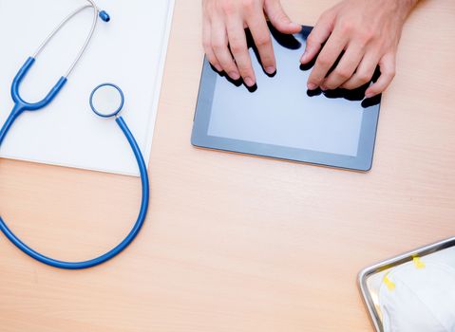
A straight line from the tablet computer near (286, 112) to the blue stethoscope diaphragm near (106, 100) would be twenty-four centimetres long.
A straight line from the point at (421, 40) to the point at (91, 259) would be fifty-three centimetres long.
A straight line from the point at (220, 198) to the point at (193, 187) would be four centimetres long.
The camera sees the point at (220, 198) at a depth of eighty-two centimetres.
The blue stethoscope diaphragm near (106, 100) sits eighty-three centimetres from the camera.
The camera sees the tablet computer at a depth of eighty-one centimetres.
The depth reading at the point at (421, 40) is eighty-three centimetres.
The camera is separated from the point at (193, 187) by eighty-two centimetres.
